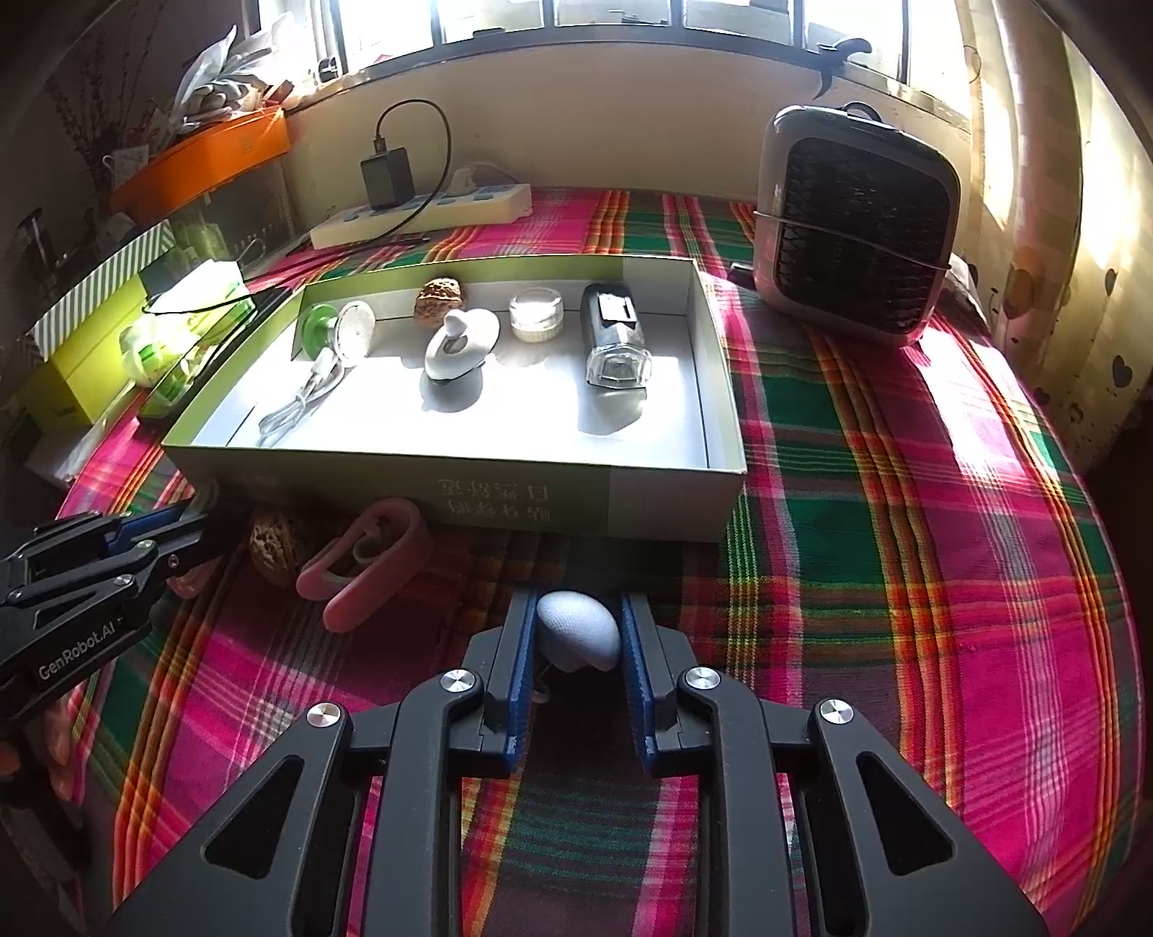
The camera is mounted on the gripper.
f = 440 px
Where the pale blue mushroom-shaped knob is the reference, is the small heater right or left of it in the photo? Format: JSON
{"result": "right"}

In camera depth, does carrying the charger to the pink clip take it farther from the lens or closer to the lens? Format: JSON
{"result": "closer"}

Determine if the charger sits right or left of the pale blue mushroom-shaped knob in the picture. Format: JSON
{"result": "left"}

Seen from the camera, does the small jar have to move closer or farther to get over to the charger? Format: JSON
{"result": "farther"}

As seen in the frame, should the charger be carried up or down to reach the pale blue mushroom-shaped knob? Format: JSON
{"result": "down"}

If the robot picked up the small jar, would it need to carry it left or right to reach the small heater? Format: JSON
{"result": "right"}

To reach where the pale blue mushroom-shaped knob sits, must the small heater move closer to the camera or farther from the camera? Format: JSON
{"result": "closer"}

